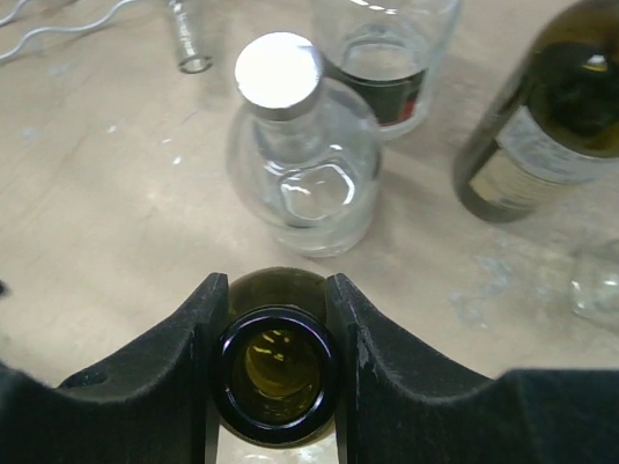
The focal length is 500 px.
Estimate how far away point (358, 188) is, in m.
0.28
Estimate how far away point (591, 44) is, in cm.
20.0
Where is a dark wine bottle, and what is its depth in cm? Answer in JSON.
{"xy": [603, 91], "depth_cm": 20.3}
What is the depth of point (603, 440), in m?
0.03
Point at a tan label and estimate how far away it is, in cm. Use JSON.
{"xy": [503, 184], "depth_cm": 30.6}
